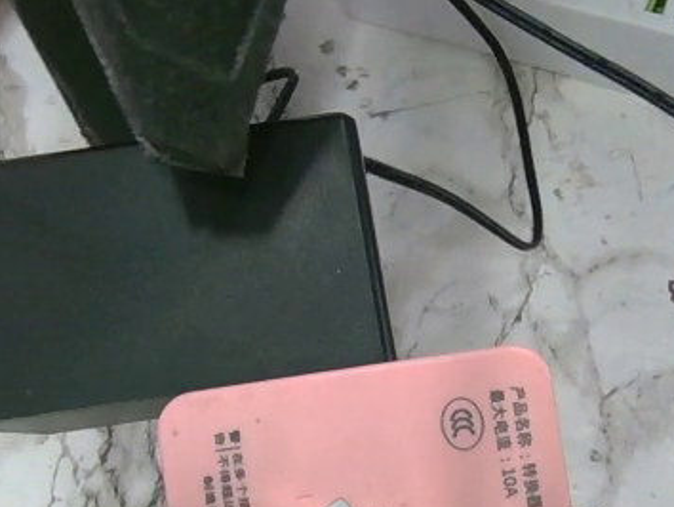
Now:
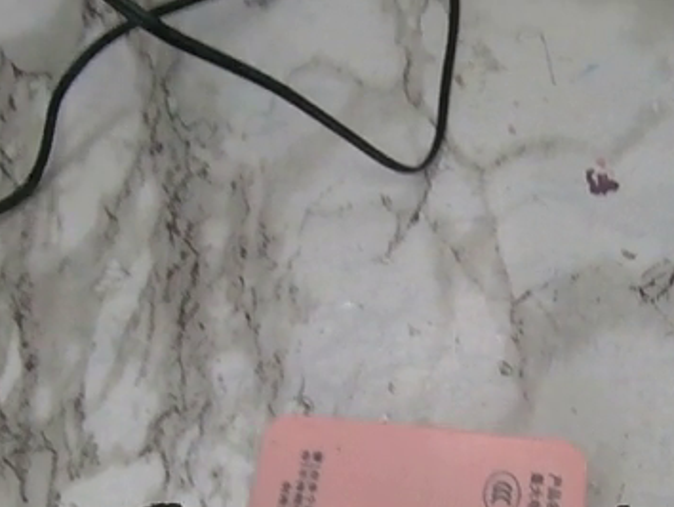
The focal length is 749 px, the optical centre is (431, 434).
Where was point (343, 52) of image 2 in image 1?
[456, 164]
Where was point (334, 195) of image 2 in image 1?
[447, 294]
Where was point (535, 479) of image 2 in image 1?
moved
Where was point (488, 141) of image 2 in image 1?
[582, 251]
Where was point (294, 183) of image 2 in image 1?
[412, 282]
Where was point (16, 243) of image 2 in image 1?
hidden
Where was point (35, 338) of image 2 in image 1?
hidden
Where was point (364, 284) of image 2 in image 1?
hidden
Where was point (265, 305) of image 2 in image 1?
hidden
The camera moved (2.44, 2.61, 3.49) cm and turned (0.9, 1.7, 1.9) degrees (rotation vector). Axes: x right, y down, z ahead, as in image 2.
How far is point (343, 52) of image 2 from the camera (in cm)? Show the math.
In image 1: (456, 164)
Lens distortion: small
Corrected for the turn = (456, 164) rotated by (-0.9, -1.7, -1.9) degrees = (425, 177)
Parallax in y = 177 − 52 = 125 px
Pixels from centre = 177 − 434 = -257 px
Depth = (focal length × move down − pixels from centre × move ahead) / parallax = (749 × 2.61 − (-257) × 3.49) / 125 = (1954.89 − (-896.93)) / 125 = 2851.82 / 125 = 22.8 cm
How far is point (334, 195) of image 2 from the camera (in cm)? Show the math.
In image 1: (447, 294)
Lens distortion: small
Corrected for the turn = (447, 294) rotated by (-0.9, -1.7, -1.9) degrees = (420, 306)
Parallax in y = 306 − 195 = 111 px
Pixels from centre = 306 − 434 = -128 px
Depth = (focal length × move down − pixels from centre × move ahead) / parallax = (749 × 2.61 − (-128) × 3.49) / 111 = (1954.89 − (-446.72)) / 111 = 2401.61 / 111 = 21.6 cm
